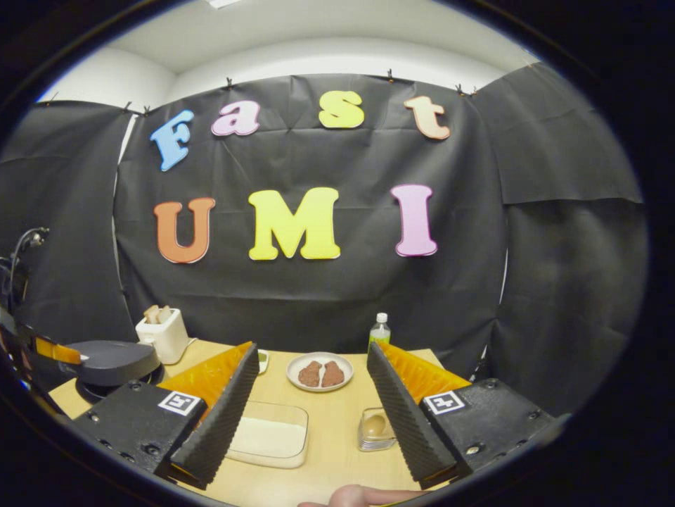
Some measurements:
The surface at (176,351) appears at a camera distance of fifty-three centimetres.
From where the picture was taken, the surface at (472,293) is about eighty centimetres away.
The z-distance from the camera to the surface at (254,155) is seventy-nine centimetres.
Measured point to point, the surface at (254,155) and the surface at (247,227) are thirty-four centimetres apart.
The estimated depth of the surface at (275,309) from the camera is eighty centimetres.
The surface at (275,309) and the surface at (316,319) are sixteen centimetres apart.
From the viewpoint of this photo, the surface at (247,227) is eighty centimetres away.
